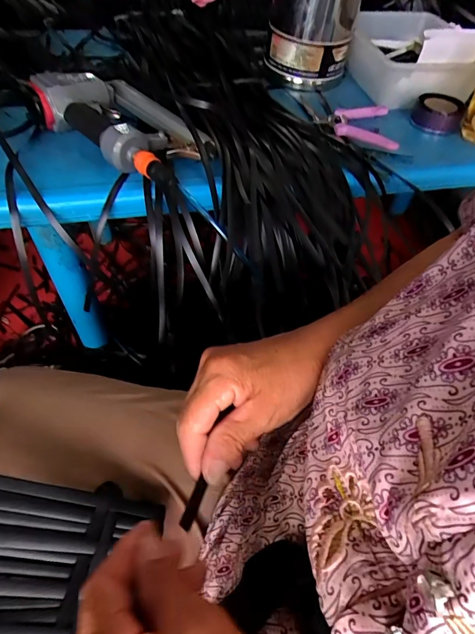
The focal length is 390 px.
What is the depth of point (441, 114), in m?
0.630
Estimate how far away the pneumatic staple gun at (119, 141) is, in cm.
52.6
